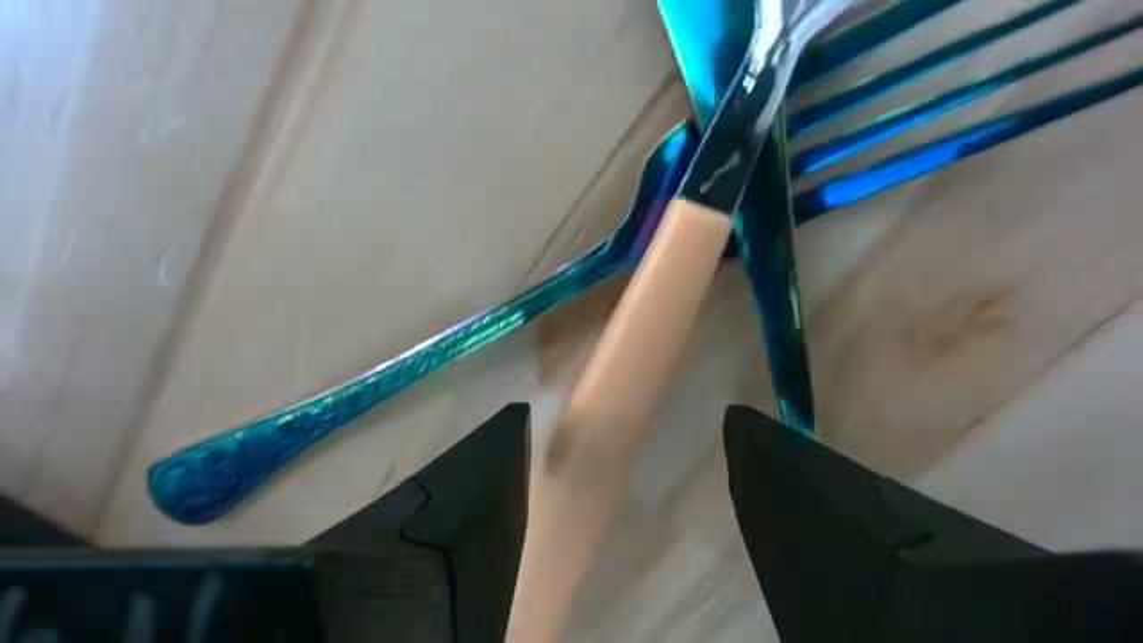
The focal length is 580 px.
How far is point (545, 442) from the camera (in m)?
0.12
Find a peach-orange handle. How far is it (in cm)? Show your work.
Pixel: (609, 411)
Opposite edges: (564, 406), (641, 436)
Size in pixels = sqrt((641 - 564)**2 + (436 - 406)**2) = 83 px
Real size ~ 1.5 cm
Distance from the camera = focal length * real size / size in pixels = 580 * 1.5 / 83 = 10.5 cm
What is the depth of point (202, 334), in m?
0.13
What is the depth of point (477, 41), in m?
0.09
